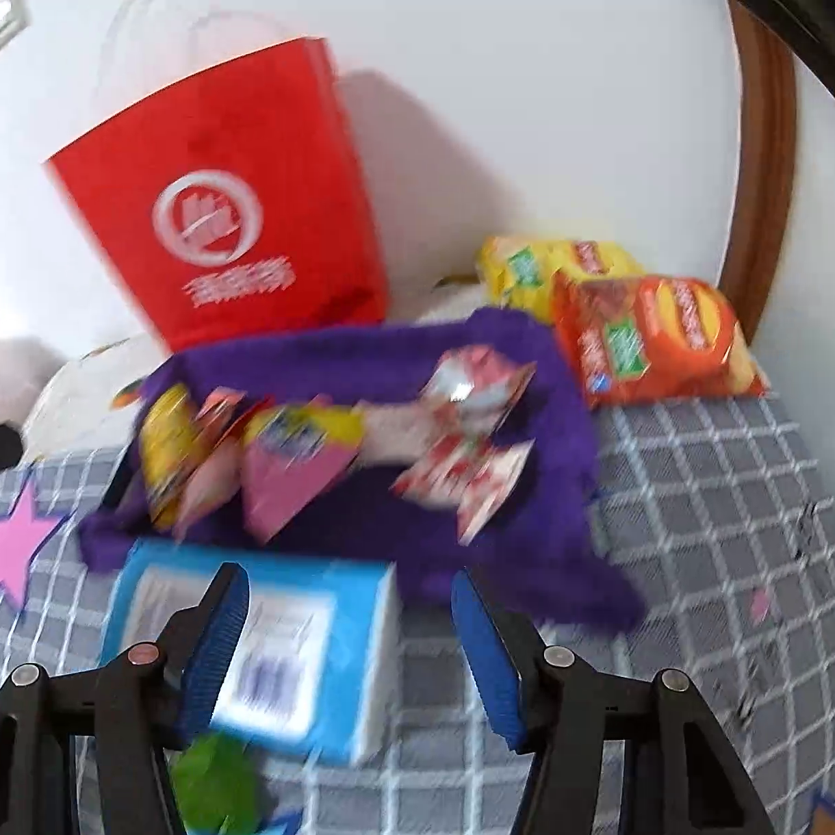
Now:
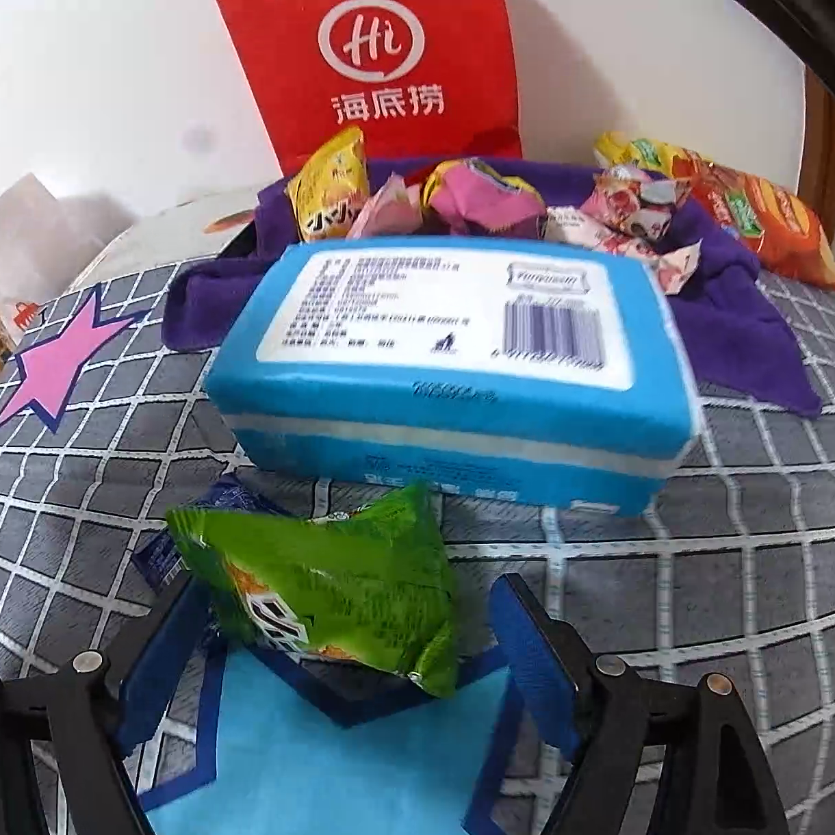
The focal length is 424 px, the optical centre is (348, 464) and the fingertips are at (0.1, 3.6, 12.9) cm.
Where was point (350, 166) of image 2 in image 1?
[181, 429]
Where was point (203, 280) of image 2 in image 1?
[93, 535]
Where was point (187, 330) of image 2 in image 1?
[94, 565]
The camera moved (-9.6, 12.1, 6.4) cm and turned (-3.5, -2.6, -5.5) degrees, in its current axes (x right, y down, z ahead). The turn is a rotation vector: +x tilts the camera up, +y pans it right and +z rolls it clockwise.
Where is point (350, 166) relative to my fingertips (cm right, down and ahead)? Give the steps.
Match in image 1: (181, 429)
Lens distortion: too large to triangulate
Depth by eye ≈ 19.5 cm
Right of the camera ≈ 0.1 cm
Down from the camera ≈ -16.8 cm
Offset = (right, down, depth) - fingertips = (0.1, -16.8, 19.5) - (0.1, 3.6, 12.9) = (0.0, -20.4, 6.6) cm
Between the fingers? no
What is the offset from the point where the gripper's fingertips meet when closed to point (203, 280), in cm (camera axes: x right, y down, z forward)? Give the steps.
Match in image 1: (93, 535)
Lens distortion: too large to triangulate
Depth by eye ≈ 21.2 cm
Right of the camera ≈ -8.2 cm
Down from the camera ≈ -10.3 cm
Offset = (right, down, depth) - fingertips = (-8.2, -10.3, 21.2) - (0.1, 3.6, 12.9) = (-8.3, -13.9, 8.3) cm
Between the fingers? no
